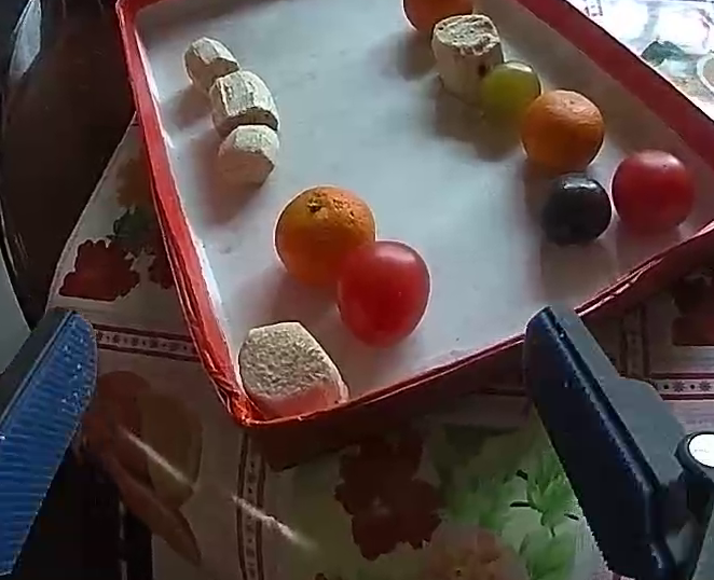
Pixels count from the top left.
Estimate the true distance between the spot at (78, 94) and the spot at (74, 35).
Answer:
Around 0.09 metres
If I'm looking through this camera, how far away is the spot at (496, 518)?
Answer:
Around 0.19 metres
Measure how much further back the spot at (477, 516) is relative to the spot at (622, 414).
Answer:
Around 0.10 metres
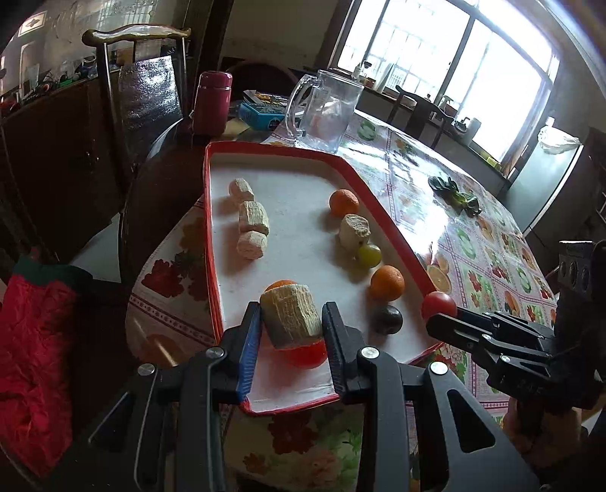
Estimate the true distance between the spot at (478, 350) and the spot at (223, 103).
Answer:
Around 0.50 metres
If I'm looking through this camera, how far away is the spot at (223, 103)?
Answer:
Around 0.37 metres
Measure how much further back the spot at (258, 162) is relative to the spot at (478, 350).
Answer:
Around 0.20 metres
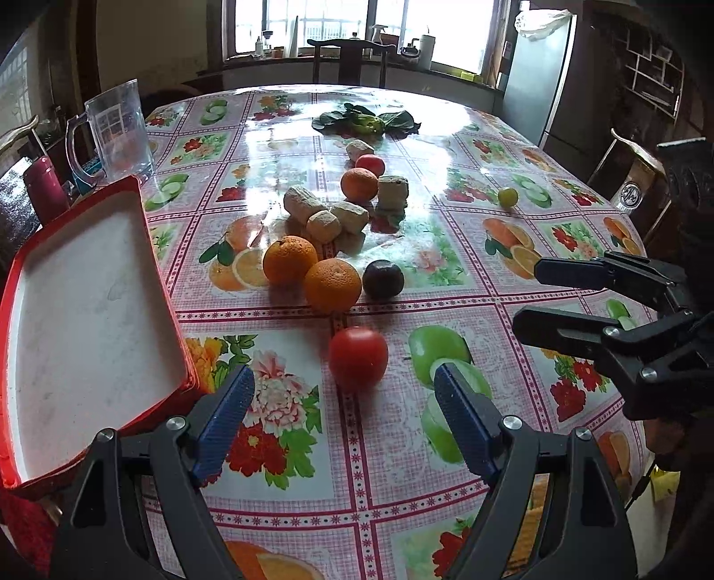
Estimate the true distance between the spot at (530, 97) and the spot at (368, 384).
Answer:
Around 1.83 metres
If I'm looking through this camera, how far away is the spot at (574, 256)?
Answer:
Around 0.24 metres
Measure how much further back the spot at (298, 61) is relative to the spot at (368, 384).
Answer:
Around 0.98 metres
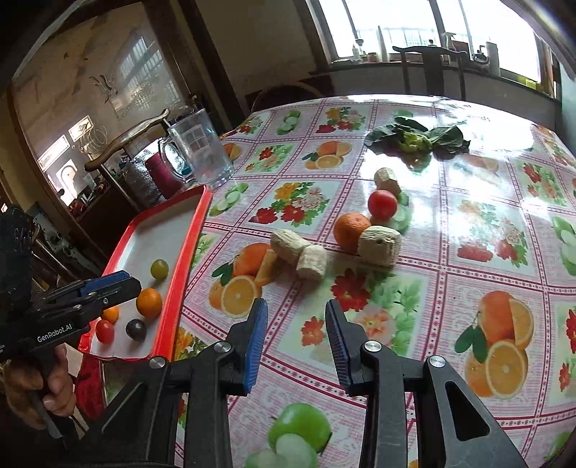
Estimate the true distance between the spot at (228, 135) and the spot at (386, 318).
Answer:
Around 0.54 metres
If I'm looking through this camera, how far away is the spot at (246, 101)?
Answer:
Around 1.62 metres
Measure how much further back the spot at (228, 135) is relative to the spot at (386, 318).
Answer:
Around 0.34 metres
